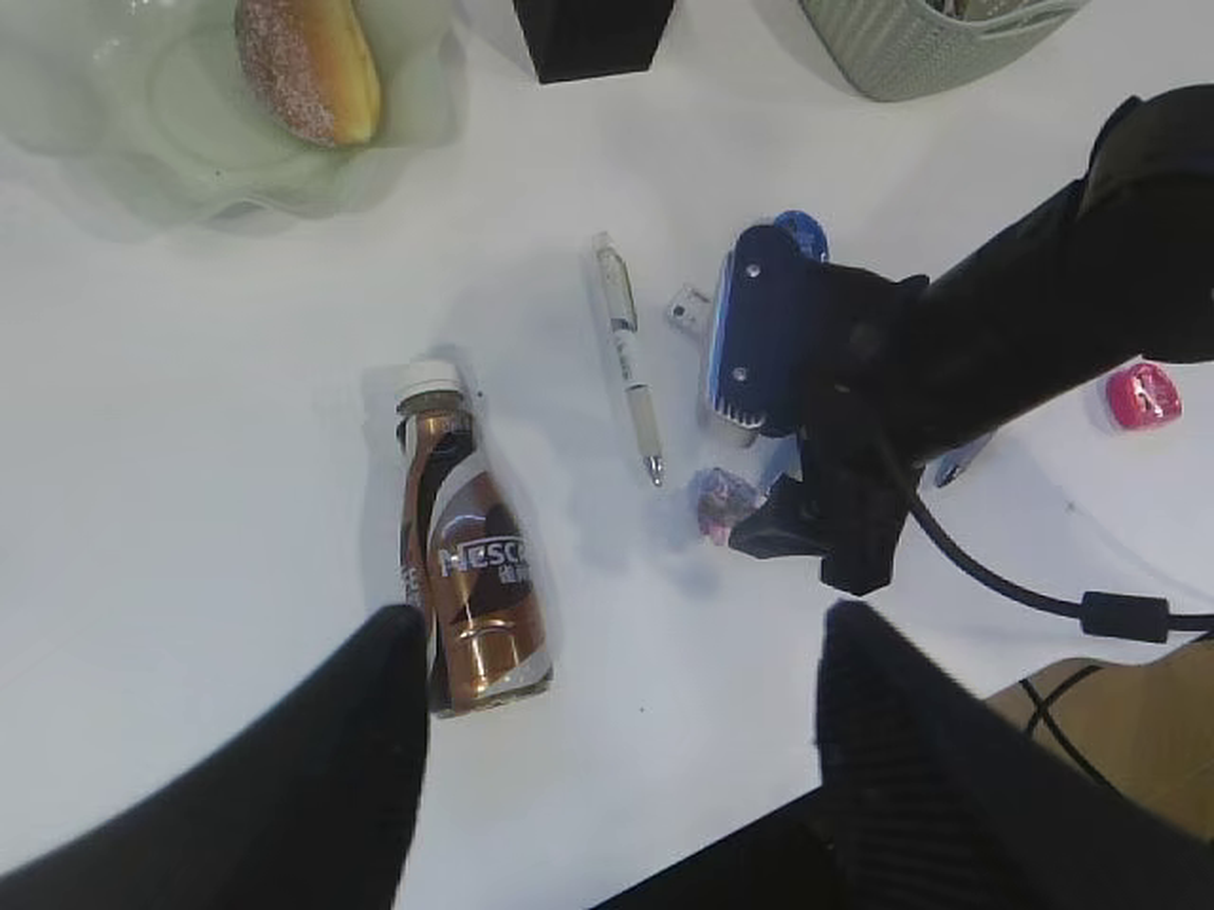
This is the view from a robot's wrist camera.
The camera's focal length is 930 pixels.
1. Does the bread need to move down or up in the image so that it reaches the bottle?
down
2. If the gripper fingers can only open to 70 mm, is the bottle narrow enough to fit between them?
yes
